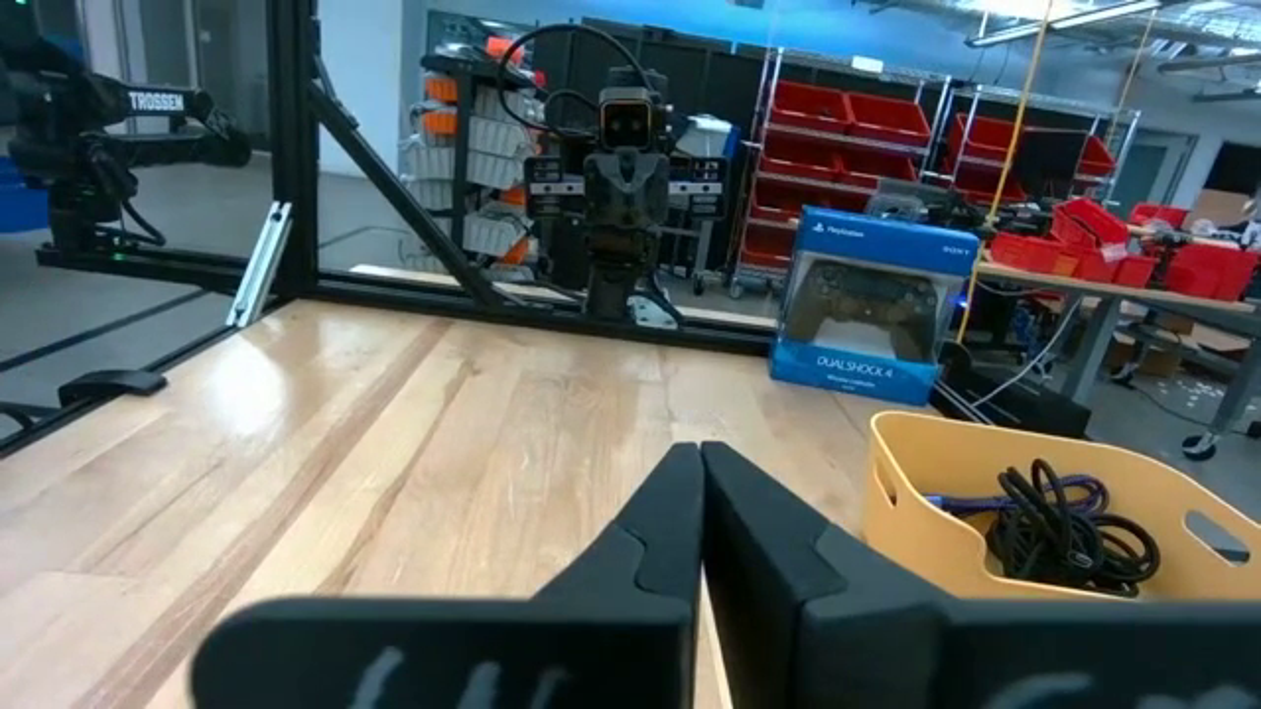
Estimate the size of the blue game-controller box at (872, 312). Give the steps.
Real size ≈ 18.3 cm
Edge pixels: (856, 393), (891, 221)
Size in pixels = √((891 - 856)² + (393 - 221)²) = 176 px
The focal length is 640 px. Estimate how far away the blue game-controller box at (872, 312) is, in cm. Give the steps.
Distance from the camera = focal length × real size / size in pixels = 640 × 18.3 / 176 = 66.5 cm
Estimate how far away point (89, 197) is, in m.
0.690
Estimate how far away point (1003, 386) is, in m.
2.871
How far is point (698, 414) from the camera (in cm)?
58.4
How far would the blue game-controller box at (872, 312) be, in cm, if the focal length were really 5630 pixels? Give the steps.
Distance from the camera = focal length × real size / size in pixels = 5630 × 18.3 / 176 = 585.4 cm
